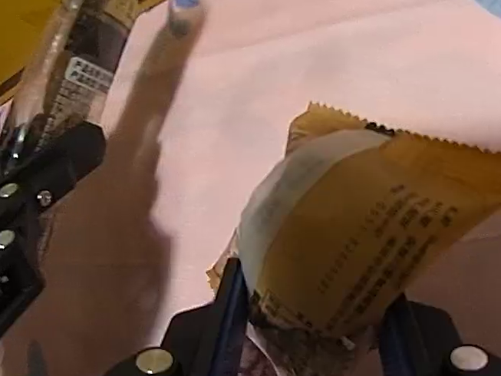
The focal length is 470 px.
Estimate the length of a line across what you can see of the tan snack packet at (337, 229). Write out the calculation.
Real size ≈ 3.6 cm
Edges: (269, 174), (407, 286)
Size in the image = √((407 − 269)² + (286 − 174)²) = 178 px
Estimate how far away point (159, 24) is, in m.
0.246
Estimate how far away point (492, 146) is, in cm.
15.2
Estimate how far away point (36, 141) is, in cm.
14.4
